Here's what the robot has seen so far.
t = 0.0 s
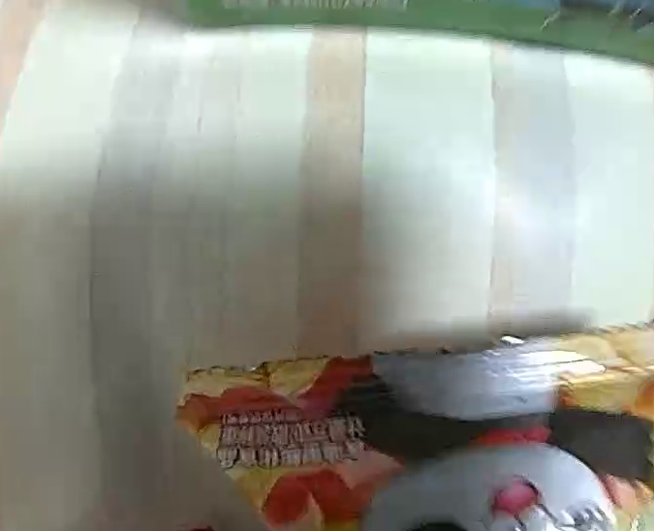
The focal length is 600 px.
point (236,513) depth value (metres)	0.124
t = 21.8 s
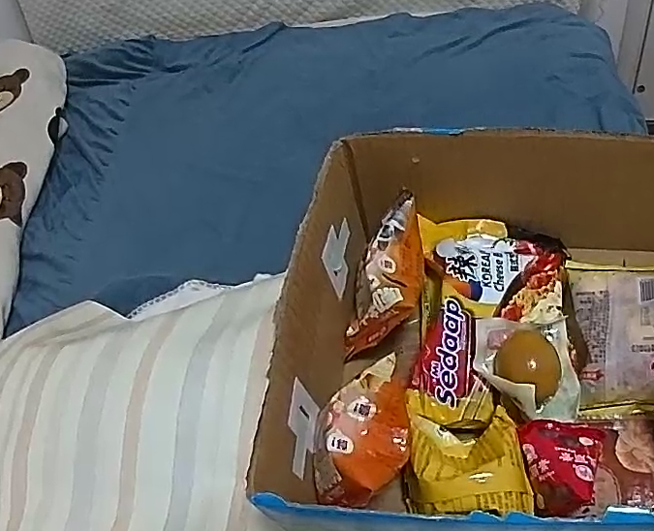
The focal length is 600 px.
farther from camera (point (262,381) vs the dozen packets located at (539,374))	point (262,381)
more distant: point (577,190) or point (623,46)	point (623,46)
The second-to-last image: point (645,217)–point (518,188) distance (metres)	0.032
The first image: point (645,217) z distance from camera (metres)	0.124
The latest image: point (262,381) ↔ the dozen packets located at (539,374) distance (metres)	0.180
